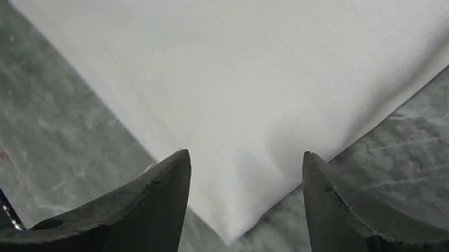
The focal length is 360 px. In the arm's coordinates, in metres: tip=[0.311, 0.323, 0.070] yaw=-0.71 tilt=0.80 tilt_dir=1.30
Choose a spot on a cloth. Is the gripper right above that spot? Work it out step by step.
Cloth: at (248, 33)
Where the gripper would land: (287, 134)
Error right in the image ≈ -0.025 m
Error up in the image ≈ 0.055 m
Image right, in the arm's axes = (cos(yaw), sin(yaw)) = (cos(-0.71), sin(-0.71)) = (0.758, -0.652)
Image up, in the arm's axes = (-sin(yaw), cos(yaw)) = (0.652, 0.758)
Move = error right * image right + error up * image up = -0.025 * (0.758, -0.652) + 0.055 * (0.652, 0.758) = (0.017, 0.058) m
Goal = tip + move = (0.311, 0.323) + (0.017, 0.058) = (0.328, 0.381) m
Distance to move = sqrt(0.017^2 + 0.058^2) = 0.060 m
Lined up (within 0.02 m)? 0.060 >= 0.02, so no
